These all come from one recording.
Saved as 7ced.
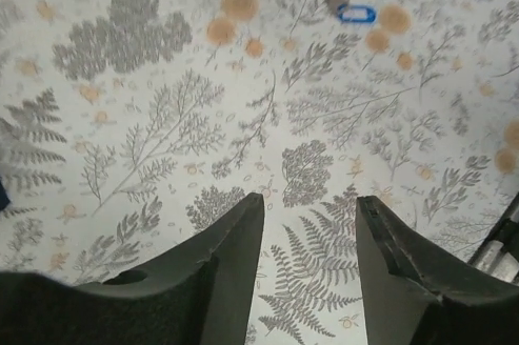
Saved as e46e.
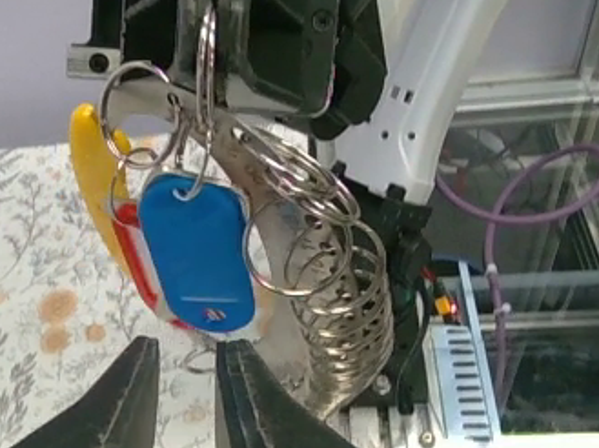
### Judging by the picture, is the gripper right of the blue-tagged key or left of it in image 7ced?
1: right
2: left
2: left

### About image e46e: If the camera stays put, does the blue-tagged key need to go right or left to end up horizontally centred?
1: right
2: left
1: right

